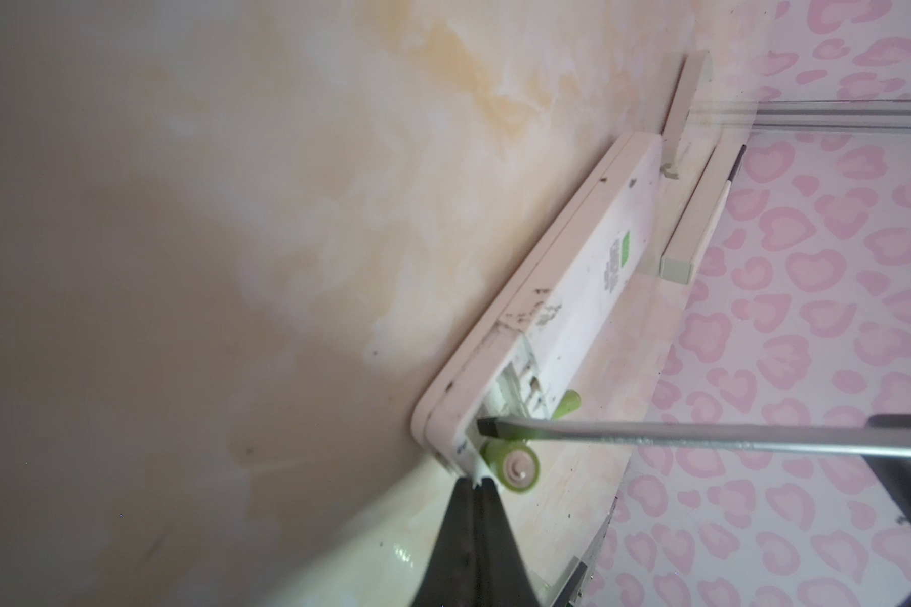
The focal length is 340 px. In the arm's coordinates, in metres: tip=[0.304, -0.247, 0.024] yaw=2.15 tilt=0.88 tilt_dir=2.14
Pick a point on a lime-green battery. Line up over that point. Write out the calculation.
Lime-green battery: pixel (519, 469)
Spot straight below the gripper: (425, 464)
Offset right in the picture ≈ 0.014 m
Offset up in the picture ≈ 0.003 m
Picture right, in the arm's axes = (cos(yaw), sin(yaw)) = (cos(2.15), sin(2.15)) = (-0.547, 0.837)
Picture up, in the arm's axes = (-sin(yaw), cos(yaw)) = (-0.837, -0.547)
Move = offset right × picture right + offset up × picture up = 0.014 × (-0.547, 0.837) + 0.003 × (-0.837, -0.547) = (-0.010, 0.010) m
Goal = tip + move = (0.304, -0.247) + (-0.010, 0.010) = (0.294, -0.237) m
Length of the move = √((-0.010)² + 0.010²) = 0.014 m
Lined up to begin with (within 0.02 m)? 0.014 < 0.02, so yes
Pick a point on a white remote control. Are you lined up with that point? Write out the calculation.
White remote control: pixel (577, 294)
Spot straight below the gripper: (425, 464)
Offset right in the picture ≈ 0.055 m
Offset up in the picture ≈ 0.038 m
Picture right, in the arm's axes = (cos(yaw), sin(yaw)) = (cos(2.15), sin(2.15)) = (-0.547, 0.837)
Picture up, in the arm's axes = (-sin(yaw), cos(yaw)) = (-0.837, -0.547)
Move = offset right × picture right + offset up × picture up = 0.055 × (-0.547, 0.837) + 0.038 × (-0.837, -0.547) = (-0.062, 0.025) m
Goal = tip + move = (0.304, -0.247) + (-0.062, 0.025) = (0.242, -0.222) m
Length of the move = √((-0.062)² + 0.025²) = 0.067 m
Lined up (within 0.02 m)? 0.067 ≥ 0.02, so no
